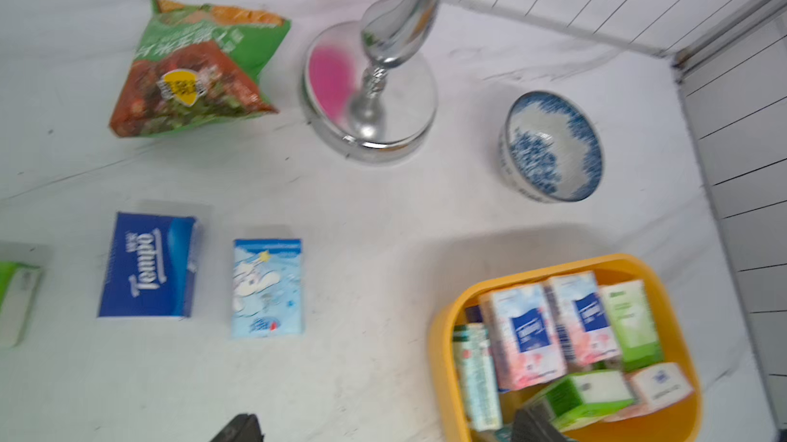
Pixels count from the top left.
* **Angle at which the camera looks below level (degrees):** 63
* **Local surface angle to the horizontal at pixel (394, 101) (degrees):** 1
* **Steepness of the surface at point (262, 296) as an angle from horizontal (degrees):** 4
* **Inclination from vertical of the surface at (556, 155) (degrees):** 34
